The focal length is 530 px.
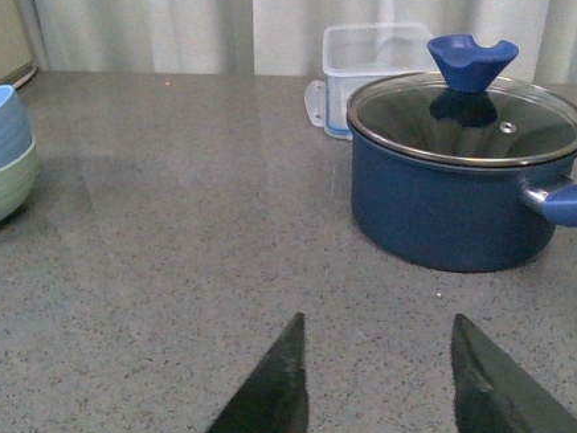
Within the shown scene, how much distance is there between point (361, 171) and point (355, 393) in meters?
0.159

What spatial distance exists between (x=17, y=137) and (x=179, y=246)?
145mm

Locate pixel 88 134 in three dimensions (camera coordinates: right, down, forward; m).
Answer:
(-0.220, -0.091, 0.595)

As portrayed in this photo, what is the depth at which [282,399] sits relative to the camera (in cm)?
7.6

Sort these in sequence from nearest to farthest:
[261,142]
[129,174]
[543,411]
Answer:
[543,411], [129,174], [261,142]

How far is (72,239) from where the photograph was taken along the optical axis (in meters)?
0.416

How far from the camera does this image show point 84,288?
0.365 meters

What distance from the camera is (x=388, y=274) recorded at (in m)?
0.359

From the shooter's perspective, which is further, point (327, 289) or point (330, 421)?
point (327, 289)

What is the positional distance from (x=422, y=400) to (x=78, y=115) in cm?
53.7

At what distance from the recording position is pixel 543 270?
354mm

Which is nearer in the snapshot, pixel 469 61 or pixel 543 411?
pixel 543 411

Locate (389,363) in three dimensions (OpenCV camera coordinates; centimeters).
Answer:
(5.7, 8.2, 29.1)

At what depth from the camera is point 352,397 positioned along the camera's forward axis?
0.274 m

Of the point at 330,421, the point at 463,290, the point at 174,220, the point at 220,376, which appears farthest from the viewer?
the point at 174,220

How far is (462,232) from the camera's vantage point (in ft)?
1.099

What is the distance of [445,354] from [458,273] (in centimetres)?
7.7

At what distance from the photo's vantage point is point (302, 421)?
93 mm

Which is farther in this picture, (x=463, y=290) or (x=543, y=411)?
(x=463, y=290)

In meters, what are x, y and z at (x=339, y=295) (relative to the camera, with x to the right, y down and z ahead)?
(0.034, 0.052, 0.343)

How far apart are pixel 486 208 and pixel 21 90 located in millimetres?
657

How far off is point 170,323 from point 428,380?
0.157m

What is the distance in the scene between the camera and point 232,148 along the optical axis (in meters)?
0.546
